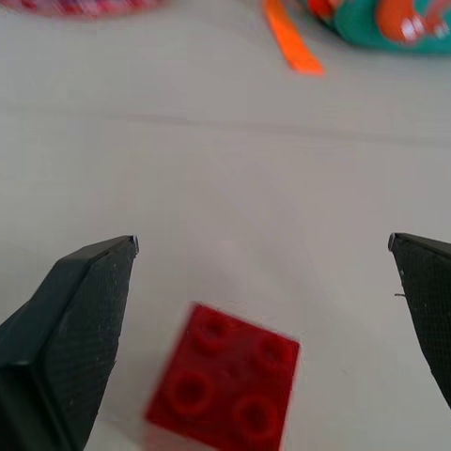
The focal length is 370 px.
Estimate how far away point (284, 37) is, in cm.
34.1
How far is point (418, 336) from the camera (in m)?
0.09
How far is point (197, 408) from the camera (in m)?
0.09
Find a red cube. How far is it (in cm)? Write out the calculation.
Pixel: (224, 391)
Endpoints: (162, 374), (289, 400)
Apparent size = sqrt((289 - 162)^2 + (400 - 374)^2) = 130 px
Physical size: about 3.5 cm
Distance from the camera = focal length * physical size / apparent size = 370 * 3.5 / 130 = 10.0 cm
